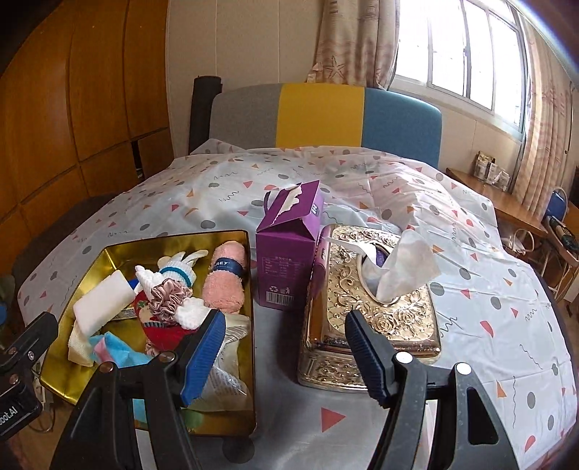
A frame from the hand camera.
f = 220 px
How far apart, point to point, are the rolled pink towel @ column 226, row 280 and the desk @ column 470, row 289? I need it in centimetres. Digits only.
42.2
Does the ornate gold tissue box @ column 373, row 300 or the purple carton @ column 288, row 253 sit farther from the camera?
purple carton
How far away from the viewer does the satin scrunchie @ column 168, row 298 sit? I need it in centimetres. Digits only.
19.5
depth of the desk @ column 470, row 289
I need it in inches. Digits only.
11.9
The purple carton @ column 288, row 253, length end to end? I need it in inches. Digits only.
6.2
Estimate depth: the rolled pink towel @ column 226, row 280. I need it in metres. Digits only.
0.264
